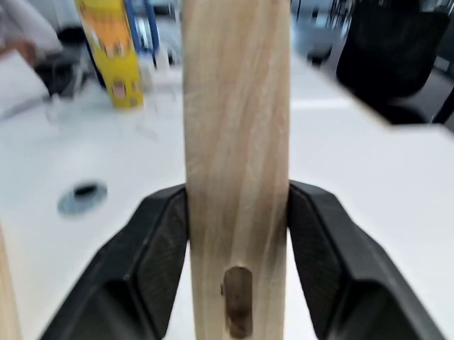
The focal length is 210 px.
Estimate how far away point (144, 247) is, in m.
0.057
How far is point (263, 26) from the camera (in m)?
0.075
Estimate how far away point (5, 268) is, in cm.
20.7
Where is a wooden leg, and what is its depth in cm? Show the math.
Pixel: (237, 56)
Opposite edges: (186, 169), (287, 169)
Span in the image = 287 - 186 = 101 px
True span: about 3.8 cm
Distance = focal length * true span / span in the image = 210 * 3.8 / 101 = 7.9 cm
